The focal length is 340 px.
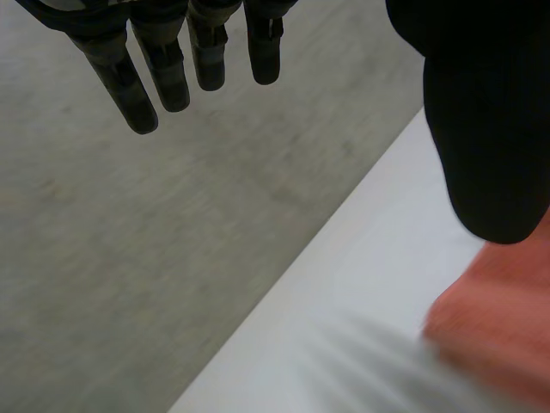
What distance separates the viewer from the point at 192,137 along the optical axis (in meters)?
0.64

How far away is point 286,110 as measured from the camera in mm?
694

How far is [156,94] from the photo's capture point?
618 millimetres

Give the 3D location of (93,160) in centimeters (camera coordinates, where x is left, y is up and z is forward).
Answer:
(31.9, 8.6, 58.7)

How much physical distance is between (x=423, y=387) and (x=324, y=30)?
2.307ft

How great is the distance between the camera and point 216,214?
0.65 m

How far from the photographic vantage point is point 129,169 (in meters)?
0.60

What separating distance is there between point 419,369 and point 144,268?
0.49 meters

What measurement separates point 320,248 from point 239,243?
0.16 metres

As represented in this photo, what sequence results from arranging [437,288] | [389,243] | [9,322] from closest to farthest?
[437,288] < [389,243] < [9,322]

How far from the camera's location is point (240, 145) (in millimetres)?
664

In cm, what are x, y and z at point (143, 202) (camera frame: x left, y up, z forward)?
(24.0, 1.2, 60.8)

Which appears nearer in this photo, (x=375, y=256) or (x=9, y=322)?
(x=375, y=256)

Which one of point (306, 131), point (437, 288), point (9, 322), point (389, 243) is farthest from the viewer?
point (306, 131)

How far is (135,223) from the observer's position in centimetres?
60.4

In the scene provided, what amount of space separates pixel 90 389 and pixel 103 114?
477 mm

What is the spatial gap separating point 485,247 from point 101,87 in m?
0.63

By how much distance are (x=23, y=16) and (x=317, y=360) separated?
27.81 inches

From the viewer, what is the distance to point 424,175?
0.51 m

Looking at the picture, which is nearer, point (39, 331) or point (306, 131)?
point (39, 331)

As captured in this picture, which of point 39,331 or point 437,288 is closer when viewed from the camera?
point 437,288

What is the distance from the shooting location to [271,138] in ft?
2.24

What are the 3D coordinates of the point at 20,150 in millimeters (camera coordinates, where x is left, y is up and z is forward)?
(425, 98, 555)
